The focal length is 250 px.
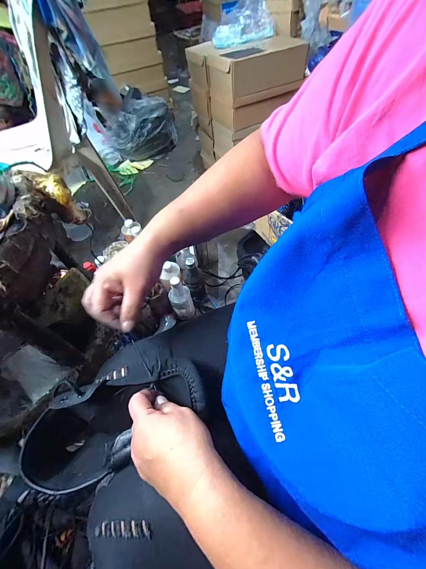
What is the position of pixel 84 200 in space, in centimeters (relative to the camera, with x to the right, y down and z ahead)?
(-63.8, -41.9, 124.2)

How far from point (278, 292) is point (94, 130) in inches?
62.98

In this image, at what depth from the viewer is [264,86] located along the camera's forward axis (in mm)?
885

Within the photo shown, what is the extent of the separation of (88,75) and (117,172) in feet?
2.29

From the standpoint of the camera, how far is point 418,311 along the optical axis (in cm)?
14.7

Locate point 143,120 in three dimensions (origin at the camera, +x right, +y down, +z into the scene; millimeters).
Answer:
(-363, -857, 1303)

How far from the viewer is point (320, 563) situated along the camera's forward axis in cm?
16.9

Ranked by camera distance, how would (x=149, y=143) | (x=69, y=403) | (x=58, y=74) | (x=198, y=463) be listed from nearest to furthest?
(x=198, y=463)
(x=69, y=403)
(x=58, y=74)
(x=149, y=143)

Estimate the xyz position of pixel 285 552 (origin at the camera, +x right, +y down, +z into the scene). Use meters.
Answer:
(0.049, 0.182, 0.170)

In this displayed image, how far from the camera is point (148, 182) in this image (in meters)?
1.33

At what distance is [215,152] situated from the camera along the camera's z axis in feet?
3.65

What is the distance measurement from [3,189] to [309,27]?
1.12 metres

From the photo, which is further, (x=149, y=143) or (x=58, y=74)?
(x=149, y=143)

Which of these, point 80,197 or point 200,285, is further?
point 80,197

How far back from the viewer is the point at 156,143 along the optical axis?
1413 mm

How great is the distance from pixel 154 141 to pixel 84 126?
0.69m

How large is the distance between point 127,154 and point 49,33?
0.83 m

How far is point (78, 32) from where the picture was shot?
588 mm

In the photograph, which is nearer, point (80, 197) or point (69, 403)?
point (69, 403)

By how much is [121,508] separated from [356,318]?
30.8 centimetres

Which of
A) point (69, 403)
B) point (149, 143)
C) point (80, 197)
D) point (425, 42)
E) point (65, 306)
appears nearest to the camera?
point (425, 42)

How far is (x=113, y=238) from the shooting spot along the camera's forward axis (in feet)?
3.63

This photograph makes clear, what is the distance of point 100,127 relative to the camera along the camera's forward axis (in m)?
1.34
